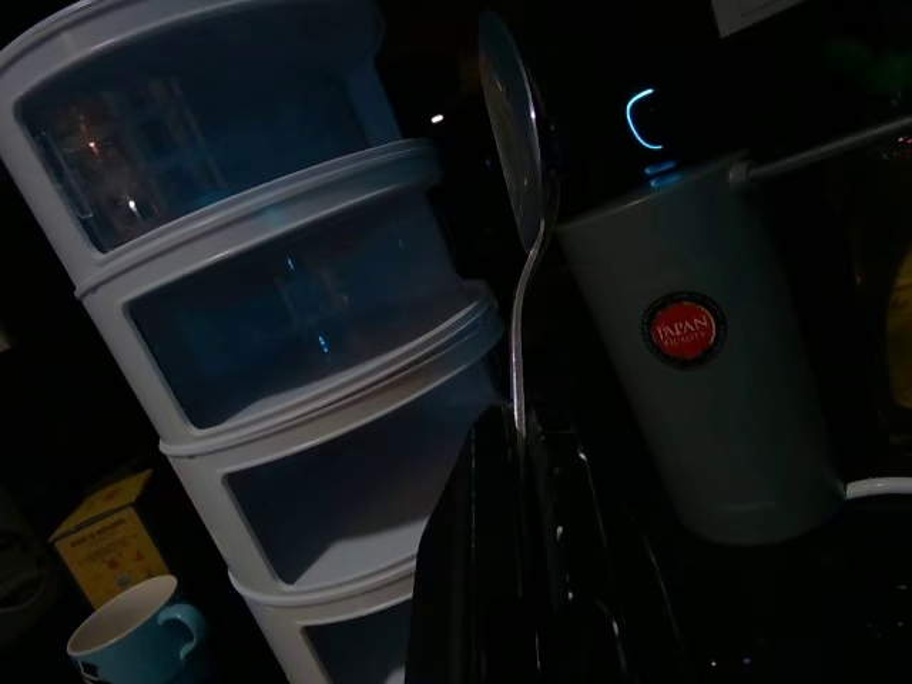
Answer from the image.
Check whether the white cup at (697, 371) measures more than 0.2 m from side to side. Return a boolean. False
